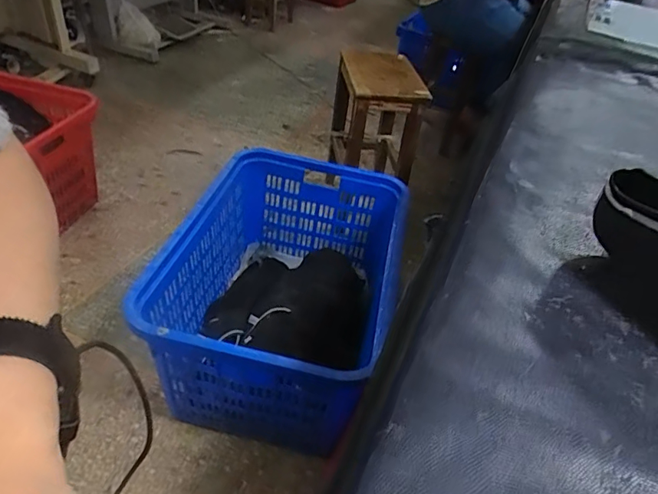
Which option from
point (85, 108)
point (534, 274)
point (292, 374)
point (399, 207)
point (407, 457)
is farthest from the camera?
point (85, 108)

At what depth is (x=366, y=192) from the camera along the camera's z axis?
123.3 centimetres

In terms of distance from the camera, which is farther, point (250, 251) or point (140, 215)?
point (140, 215)

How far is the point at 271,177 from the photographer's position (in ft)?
4.090

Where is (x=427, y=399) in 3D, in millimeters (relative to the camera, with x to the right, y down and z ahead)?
(57, 89, 277)

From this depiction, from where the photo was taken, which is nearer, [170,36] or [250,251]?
[250,251]

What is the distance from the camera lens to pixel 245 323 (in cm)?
104.1

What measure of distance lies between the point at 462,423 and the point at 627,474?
0.291 feet

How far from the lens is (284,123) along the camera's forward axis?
6.630 feet

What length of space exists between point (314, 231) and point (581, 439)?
1.083 m

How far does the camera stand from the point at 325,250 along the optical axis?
130.5 cm

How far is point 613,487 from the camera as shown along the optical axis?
0.246m

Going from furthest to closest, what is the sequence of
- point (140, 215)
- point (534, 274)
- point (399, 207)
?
point (140, 215) > point (399, 207) > point (534, 274)

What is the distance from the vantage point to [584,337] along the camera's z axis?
328mm

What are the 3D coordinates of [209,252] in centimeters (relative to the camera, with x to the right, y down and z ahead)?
(-28.0, 1.3, 111.3)

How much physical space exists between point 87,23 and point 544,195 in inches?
95.32

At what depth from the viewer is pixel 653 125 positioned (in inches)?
24.39

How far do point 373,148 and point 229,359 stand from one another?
109.4 cm

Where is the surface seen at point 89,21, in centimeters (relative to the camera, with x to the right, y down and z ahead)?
(-112.3, -105.8, 222.5)

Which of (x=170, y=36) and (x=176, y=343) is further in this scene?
(x=170, y=36)

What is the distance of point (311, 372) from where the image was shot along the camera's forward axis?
738mm

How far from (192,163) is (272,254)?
59.8 centimetres

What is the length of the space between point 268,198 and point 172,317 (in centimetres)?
45.7
